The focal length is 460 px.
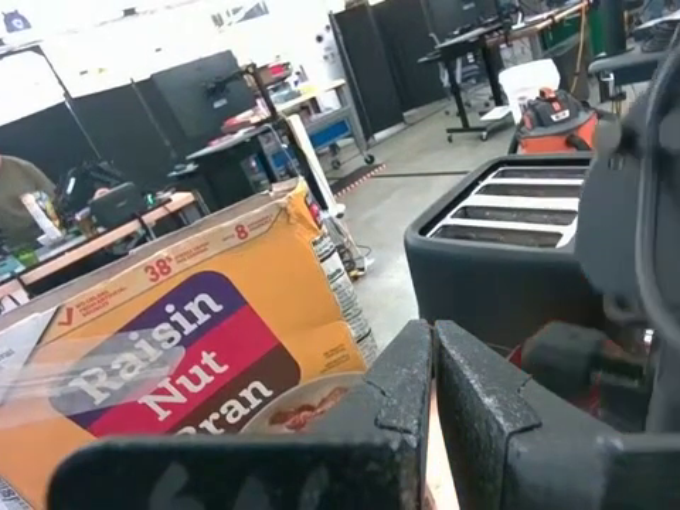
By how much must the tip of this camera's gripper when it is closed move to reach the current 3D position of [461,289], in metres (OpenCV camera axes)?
(0.094, 0.013, 0.321)

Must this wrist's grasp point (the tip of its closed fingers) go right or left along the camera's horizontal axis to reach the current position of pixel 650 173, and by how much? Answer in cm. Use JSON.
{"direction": "right", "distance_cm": 8.9}

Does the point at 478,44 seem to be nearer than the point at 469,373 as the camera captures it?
No

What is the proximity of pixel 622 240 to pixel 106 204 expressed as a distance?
2.810 m

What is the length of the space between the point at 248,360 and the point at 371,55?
5.617m

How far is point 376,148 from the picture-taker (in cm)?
574.3

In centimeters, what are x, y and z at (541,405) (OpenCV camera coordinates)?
(2.9, 2.1, 6.2)

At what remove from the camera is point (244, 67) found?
3283 millimetres

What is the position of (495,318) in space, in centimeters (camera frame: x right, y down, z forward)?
(14.5, 5.9, 41.6)

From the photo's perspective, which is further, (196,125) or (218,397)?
(196,125)

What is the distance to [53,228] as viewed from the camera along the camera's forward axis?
8.709 ft

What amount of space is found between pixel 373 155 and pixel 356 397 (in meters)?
5.596

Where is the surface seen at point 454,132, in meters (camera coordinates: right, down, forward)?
(1.205, -1.289, 4.739)

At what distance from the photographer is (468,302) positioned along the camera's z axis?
431mm

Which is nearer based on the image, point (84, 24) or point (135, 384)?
point (135, 384)

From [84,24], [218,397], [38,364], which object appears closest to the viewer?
[38,364]

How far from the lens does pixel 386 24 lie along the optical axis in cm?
531.4

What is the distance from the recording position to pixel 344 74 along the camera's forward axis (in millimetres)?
5303

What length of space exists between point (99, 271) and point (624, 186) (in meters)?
0.269

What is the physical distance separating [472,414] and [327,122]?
17.010ft

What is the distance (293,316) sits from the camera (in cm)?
30.2

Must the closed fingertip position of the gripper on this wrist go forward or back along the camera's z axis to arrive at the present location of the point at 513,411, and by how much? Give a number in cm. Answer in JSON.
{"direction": "back", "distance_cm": 4.7}

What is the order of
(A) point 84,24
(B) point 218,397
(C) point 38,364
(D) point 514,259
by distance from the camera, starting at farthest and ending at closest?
(A) point 84,24, (D) point 514,259, (B) point 218,397, (C) point 38,364

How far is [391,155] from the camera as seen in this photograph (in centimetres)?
519.4

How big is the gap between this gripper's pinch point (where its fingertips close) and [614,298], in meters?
0.104

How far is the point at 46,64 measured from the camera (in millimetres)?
3854

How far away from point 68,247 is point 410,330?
110.94 inches
